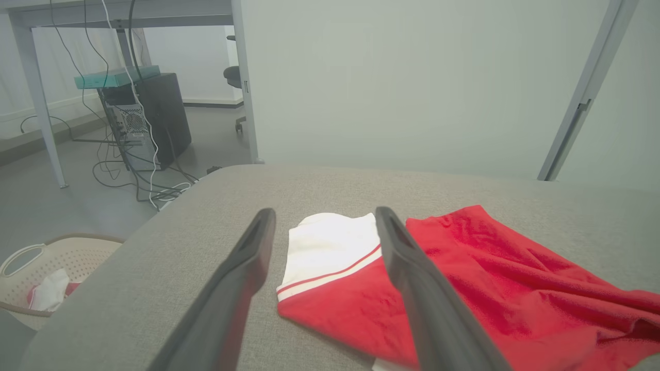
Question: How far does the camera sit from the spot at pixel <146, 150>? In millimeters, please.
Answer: ~1350 mm

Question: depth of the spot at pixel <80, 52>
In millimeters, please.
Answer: ~2125 mm

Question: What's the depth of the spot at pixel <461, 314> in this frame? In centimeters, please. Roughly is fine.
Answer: ~6 cm

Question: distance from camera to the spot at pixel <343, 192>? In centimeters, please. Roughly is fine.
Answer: ~45 cm

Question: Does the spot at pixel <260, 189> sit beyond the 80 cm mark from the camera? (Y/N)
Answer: N

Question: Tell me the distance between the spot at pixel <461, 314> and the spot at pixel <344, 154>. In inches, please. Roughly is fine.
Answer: ~33 in

